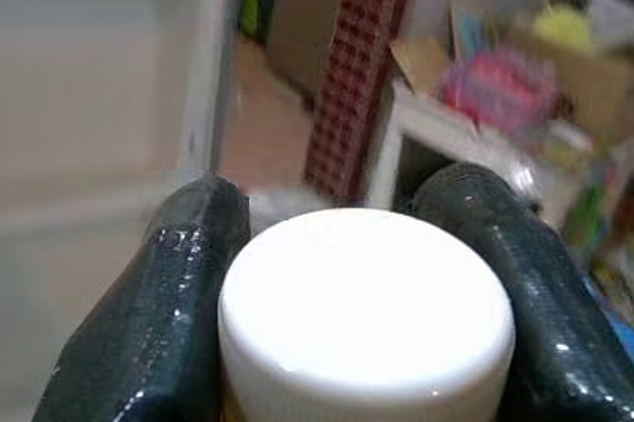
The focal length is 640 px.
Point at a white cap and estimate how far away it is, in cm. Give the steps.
Pixel: (368, 326)
Endpoints: (224, 370), (507, 370)
Apparent size = 507 - 224 = 283 px
Actual size ≈ 2.7 cm
Distance = focal length · actual size / apparent size = 640 · 2.7 / 283 = 6.1 cm
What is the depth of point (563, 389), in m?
0.06
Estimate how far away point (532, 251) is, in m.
0.07
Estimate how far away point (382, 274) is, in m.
0.07
